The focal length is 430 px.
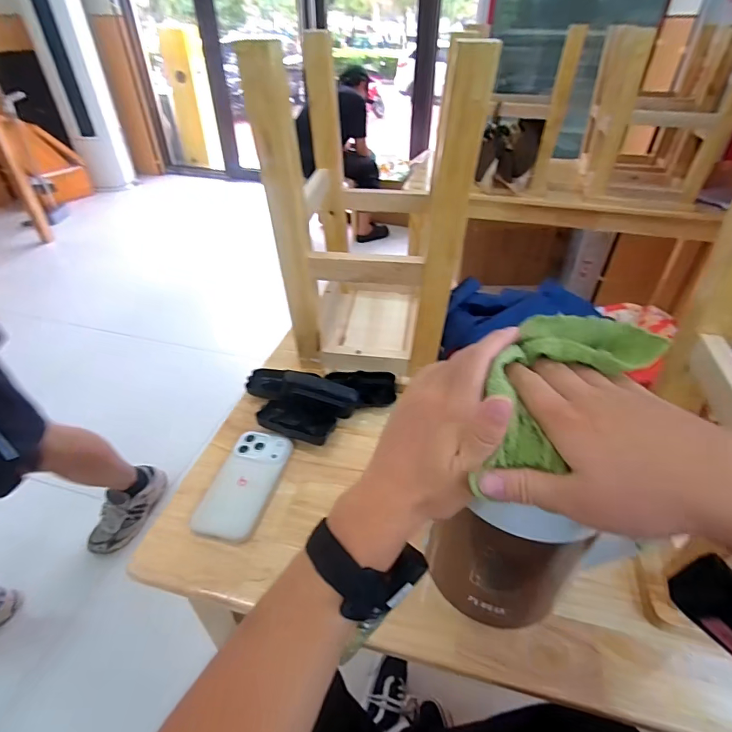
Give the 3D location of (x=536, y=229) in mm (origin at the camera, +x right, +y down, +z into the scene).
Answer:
(896, -717, 2266)

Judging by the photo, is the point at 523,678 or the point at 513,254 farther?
the point at 513,254

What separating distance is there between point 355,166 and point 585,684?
2781 mm

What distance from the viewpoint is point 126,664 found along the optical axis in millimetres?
1161

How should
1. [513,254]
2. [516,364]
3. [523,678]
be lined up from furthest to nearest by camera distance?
[513,254] > [523,678] > [516,364]

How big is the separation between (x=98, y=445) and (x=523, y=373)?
110.9cm

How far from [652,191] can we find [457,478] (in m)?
1.508

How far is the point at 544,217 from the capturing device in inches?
57.57

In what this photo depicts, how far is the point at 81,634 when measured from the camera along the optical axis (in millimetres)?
1133

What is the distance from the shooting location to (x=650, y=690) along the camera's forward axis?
38.4 centimetres

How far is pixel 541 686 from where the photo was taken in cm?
38.9

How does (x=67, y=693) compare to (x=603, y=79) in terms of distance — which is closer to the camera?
(x=67, y=693)

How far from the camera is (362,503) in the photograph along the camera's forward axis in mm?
310

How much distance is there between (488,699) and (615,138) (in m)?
1.446

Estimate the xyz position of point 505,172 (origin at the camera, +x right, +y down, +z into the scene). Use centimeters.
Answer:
(42.8, -59.5, 132.7)

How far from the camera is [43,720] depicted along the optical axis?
40.24 inches

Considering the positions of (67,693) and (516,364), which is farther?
(67,693)

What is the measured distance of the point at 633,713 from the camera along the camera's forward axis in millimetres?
370

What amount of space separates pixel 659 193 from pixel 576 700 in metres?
1.449

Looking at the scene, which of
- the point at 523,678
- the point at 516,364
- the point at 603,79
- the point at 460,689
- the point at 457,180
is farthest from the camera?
the point at 603,79

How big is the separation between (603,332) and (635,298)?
2042 millimetres

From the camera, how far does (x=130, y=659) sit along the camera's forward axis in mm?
1170

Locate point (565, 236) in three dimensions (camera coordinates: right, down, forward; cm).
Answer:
(108.6, -70.4, 234.4)
